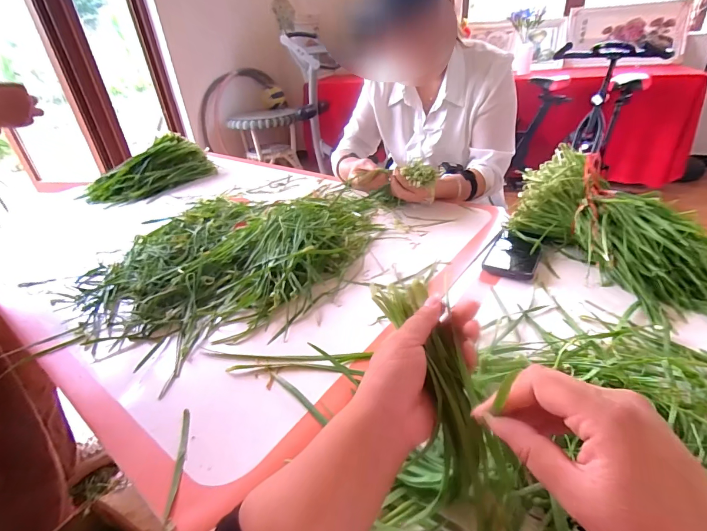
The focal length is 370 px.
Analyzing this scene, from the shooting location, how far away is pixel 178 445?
388 mm

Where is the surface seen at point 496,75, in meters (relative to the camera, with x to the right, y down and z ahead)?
(0.343, -0.456, 0.883)

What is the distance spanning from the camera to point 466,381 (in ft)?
1.01

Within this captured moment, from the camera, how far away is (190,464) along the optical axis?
0.37 meters

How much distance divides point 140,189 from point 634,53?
2.20 m

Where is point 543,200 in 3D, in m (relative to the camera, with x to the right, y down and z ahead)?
(0.335, -0.115, 0.649)

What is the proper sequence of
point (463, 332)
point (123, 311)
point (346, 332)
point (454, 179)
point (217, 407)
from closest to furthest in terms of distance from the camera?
1. point (463, 332)
2. point (217, 407)
3. point (346, 332)
4. point (123, 311)
5. point (454, 179)

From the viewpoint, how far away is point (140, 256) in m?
0.70

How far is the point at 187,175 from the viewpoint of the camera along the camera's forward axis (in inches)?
45.07

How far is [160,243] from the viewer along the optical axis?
697mm

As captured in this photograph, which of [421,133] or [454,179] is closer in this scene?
[454,179]

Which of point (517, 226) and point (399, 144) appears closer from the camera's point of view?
point (517, 226)

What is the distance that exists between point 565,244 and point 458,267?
0.20 metres

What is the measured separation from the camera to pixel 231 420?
40.8 cm

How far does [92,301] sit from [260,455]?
1.496ft

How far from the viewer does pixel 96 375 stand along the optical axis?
490 millimetres

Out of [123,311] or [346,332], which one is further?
[123,311]

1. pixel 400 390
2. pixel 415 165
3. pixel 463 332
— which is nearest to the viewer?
pixel 400 390

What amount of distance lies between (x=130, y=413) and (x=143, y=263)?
1.055ft

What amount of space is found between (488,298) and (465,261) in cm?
11.4

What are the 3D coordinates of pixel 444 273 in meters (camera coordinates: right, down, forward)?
(0.153, 0.013, 0.616)

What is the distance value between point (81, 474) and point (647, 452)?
4.788 ft

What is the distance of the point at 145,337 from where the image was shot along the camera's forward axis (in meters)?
0.55
